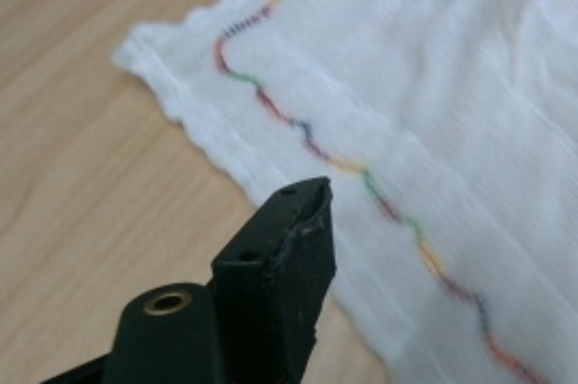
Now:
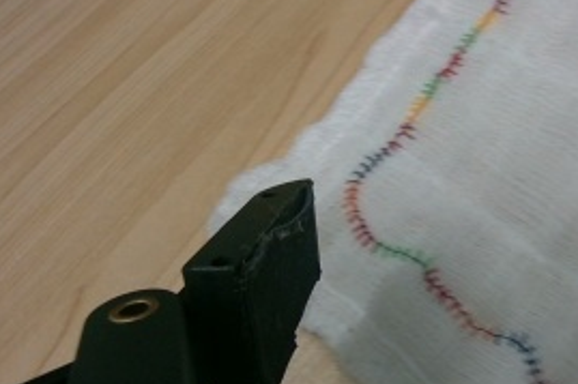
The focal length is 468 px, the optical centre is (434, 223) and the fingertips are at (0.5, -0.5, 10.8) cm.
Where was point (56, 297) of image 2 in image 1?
[9, 191]
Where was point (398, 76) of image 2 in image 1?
out of view
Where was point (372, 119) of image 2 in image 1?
[244, 5]
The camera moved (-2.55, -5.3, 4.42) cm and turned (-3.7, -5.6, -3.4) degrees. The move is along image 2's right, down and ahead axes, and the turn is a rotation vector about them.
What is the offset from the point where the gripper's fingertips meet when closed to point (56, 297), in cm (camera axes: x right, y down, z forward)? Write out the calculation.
Same point in image 1: (9, 191)
Lens distortion: small
Corrected for the turn = (9, 191) rotated by (3.7, 5.6, 3.4) degrees = (86, 142)
Disparity in y = 142 − 297 = -155 px
Pixels from centre = 142 − 223 = -81 px
Depth = (focal length × move down − pixels from centre × move ahead) / disparity = (468 × (-5.3) − (-81) × 4.42) / (-155) = (-2480.4 − (-358.02)) / (-155) = -2122.38 / (-155) = 13.7 cm
Right of the camera = (x − centre x) × depth / focal length = (56 − 434) × 13.7 / 468 = -11.1 cm
Down from the camera = (y − centre y) × depth / focal length = (297 − 223) × 13.7 / 468 = 2.2 cm
Offset = (right, down, depth) − fingertips = (-11.1, 2.2, 13.7) − (0.5, -0.5, 10.8) = (-11.6, 2.7, 2.9) cm
Between the fingers? no
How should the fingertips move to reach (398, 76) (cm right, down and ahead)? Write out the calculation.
Same point in image 1: out of view, so can't triangulate
Depth by eye ≈ 15.6 cm
Right of the camera = (x − centre x) × depth / focal length = (398 − 434) × 15.6 / 468 = -1.2 cm
Down from the camera = (y − centre y) × depth / focal length = (76 − 223) × 15.6 / 468 = -4.9 cm
Offset = (right, down, depth) − fingertips = (-1.2, -4.9, 15.6) − (0.5, -0.5, 10.8) = (-1.7, -4.4, 4.8) cm
Between the fingers? no
